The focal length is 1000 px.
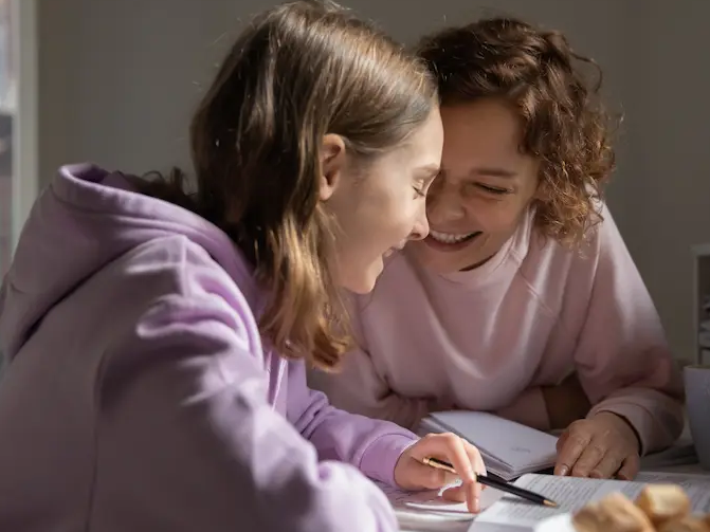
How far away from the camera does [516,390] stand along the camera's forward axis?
1432 mm

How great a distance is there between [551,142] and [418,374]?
38 centimetres

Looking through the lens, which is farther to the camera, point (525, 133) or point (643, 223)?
point (643, 223)

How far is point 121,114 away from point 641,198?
124 cm

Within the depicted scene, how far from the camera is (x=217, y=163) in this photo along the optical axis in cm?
85

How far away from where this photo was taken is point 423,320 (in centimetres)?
143

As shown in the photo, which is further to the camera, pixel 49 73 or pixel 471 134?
pixel 49 73

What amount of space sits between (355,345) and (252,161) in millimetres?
480

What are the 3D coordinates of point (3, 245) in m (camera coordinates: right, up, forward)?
(-1.01, 0.06, 2.90)

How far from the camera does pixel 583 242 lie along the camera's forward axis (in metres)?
1.39

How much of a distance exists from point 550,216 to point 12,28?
2.12m

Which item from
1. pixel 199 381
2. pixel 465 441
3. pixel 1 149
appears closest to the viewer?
pixel 199 381

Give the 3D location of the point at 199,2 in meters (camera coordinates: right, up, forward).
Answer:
(-0.37, 0.63, 2.41)

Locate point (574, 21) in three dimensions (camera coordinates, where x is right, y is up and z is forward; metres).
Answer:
(0.50, 0.56, 2.26)

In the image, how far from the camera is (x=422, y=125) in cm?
100

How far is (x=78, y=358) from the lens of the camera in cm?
72

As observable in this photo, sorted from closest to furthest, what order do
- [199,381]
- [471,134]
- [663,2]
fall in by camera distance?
[199,381] → [471,134] → [663,2]

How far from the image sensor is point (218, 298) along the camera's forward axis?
700mm

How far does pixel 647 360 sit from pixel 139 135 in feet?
4.83

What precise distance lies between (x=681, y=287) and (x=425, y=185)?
3.96ft

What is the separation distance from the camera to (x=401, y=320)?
143 cm

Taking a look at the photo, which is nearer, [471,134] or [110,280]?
[110,280]

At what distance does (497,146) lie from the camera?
126 centimetres
